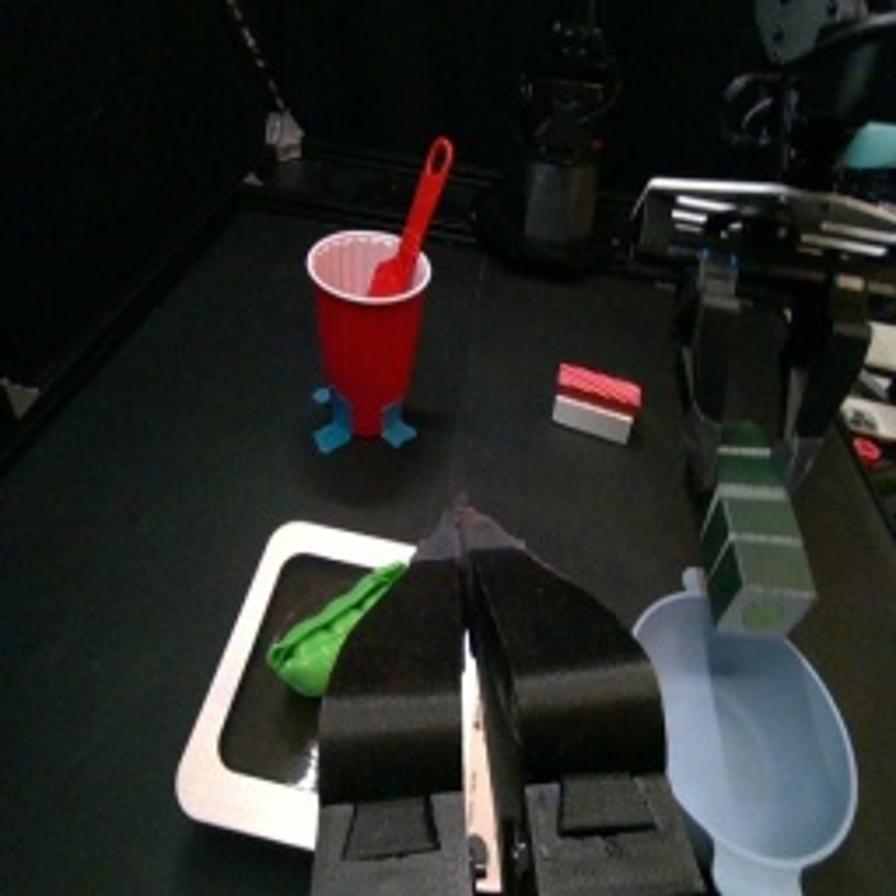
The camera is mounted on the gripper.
**Question:** Okay, and how long is the sushi roll at (603, 407)? I need it in centimetres. Use a full sentence.
**Answer:** The real-world length of the sushi roll at (603, 407) comes to approximately 7.1 cm.

